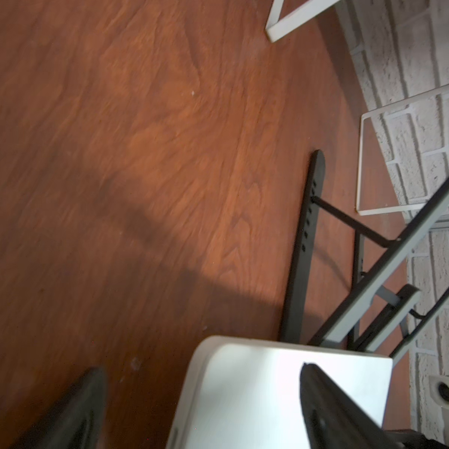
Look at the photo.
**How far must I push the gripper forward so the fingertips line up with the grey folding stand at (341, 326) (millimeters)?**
74 millimeters

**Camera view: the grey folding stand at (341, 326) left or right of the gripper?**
right

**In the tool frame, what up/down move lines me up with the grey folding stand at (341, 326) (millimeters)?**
57 millimeters down

